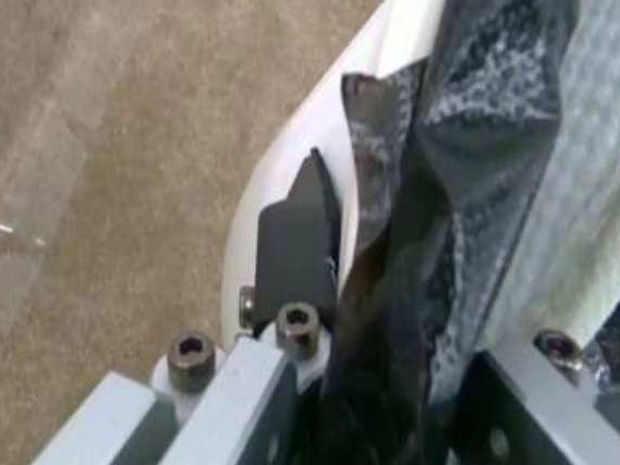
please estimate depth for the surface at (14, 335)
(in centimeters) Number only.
41.8
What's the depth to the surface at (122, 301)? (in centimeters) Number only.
47.1
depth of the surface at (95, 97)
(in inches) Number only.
20.3
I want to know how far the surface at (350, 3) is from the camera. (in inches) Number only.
30.4
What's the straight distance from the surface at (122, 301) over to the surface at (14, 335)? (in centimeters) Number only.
8.9
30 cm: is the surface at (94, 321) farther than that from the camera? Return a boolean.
true
